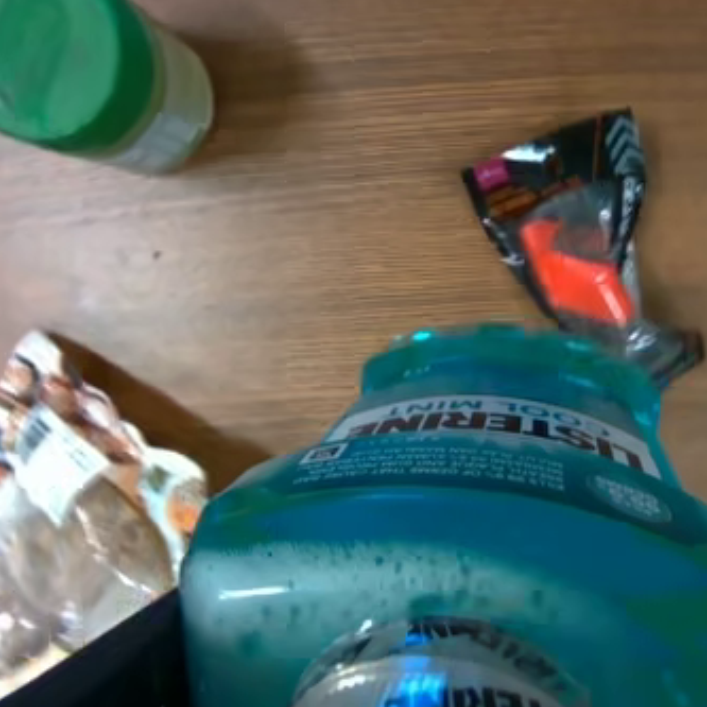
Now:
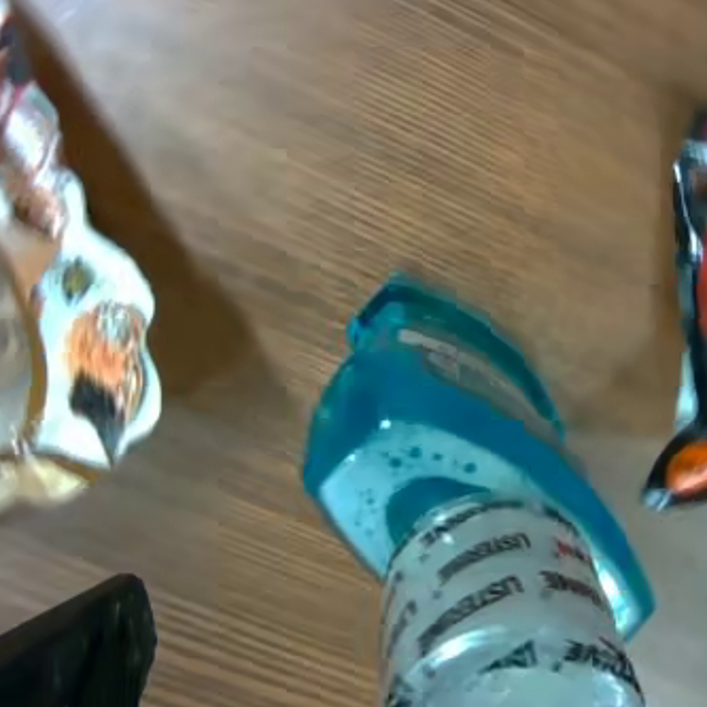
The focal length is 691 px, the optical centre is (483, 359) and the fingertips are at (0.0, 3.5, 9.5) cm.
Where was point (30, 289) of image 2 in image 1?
[135, 496]
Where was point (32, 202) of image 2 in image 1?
[115, 448]
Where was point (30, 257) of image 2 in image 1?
[127, 479]
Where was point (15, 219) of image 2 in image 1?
[112, 461]
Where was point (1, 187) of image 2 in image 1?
[97, 448]
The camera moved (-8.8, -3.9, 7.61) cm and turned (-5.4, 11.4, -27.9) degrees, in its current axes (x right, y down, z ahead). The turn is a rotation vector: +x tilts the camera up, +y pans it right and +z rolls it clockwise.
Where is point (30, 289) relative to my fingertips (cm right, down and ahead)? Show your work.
In image 1: (135, 496)
Lens distortion: small
With the camera's turn undone = (135, 496) rotated by (5.4, -11.4, 27.9) degrees = (-65, 208)
Shift in x = -65 − 30 = -95 px
Pixels from centre = -65 − 483 = -548 px
Depth = (focal length × move right − pixels from centre × move ahead) ÷ shift = (691 × (-8.8) − (-548) × 7.61) ÷ (-95) = (-6080.8 − (-4170.28)) ÷ (-95) = -1910.52 ÷ (-95) = 20.1 cm
Right of the camera = (x − centre x) × depth ÷ focal length = (30 − 483) × 20.1 ÷ 691 = -13.2 cm
Down from the camera = (y − centre y) × depth ÷ focal length = (289 − 359) × 20.1 ÷ 691 = -2.0 cm
Offset = (right, down, depth) − fingertips = (-13.2, -2.0, 20.1) − (0.0, 3.5, 9.5) = (-13.2, -5.5, 10.6) cm
If I closed now, would that point be between the fingertips? no
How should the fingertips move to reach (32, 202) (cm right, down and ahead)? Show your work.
In image 1: (115, 448)
Lens distortion: small
With the camera's turn undone = (115, 448) rotated by (5.4, -11.4, 27.9) degrees = (-65, 147)
Shift in x = -65 − 32 = -97 px
Pixels from centre = -65 − 483 = -548 px
Depth = (focal length × move right − pixels from centre × move ahead) ÷ shift = (691 × (-8.8) − (-548) × 7.61) ÷ (-97) = (-6080.8 − (-4170.28)) ÷ (-97) = -1910.52 ÷ (-97) = 19.7 cm
Right of the camera = (x − centre x) × depth ÷ focal length = (32 − 483) × 19.7 ÷ 691 = -12.9 cm
Down from the camera = (y − centre y) × depth ÷ focal length = (202 − 359) × 19.7 ÷ 691 = -4.5 cm
Offset = (right, down, depth) − fingertips = (-12.9, -4.5, 19.7) − (0.0, 3.5, 9.5) = (-12.9, -8.0, 10.2) cm
If I closed now, would that point be between the fingertips? no
